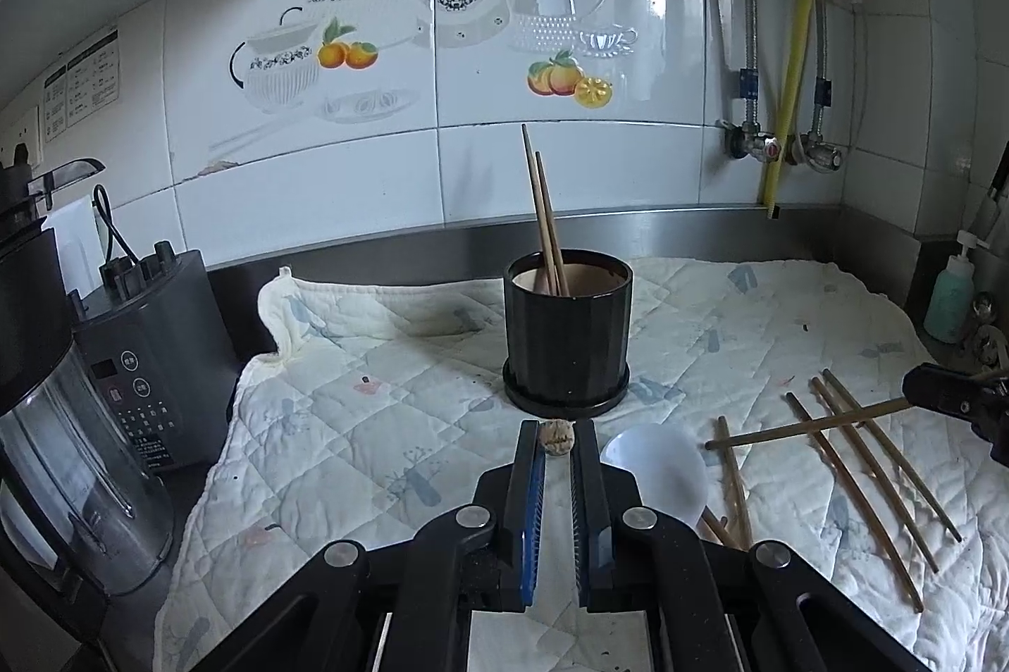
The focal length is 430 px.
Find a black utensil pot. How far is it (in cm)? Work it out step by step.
Pixel: (566, 368)
Endpoints: (507, 334), (628, 335)
Size in pixels = sqrt((628 - 507)^2 + (335 - 334)^2) = 121 px
Actual size ≈ 9.7 cm
Distance = focal length * actual size / size in pixels = 430 * 9.7 / 121 = 34.5 cm
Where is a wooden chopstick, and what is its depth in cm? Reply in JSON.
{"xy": [797, 406], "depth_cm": 34.7}
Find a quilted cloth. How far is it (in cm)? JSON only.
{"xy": [378, 413], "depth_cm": 35.1}
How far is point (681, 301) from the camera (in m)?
0.53
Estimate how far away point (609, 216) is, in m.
0.50
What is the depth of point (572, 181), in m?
0.49
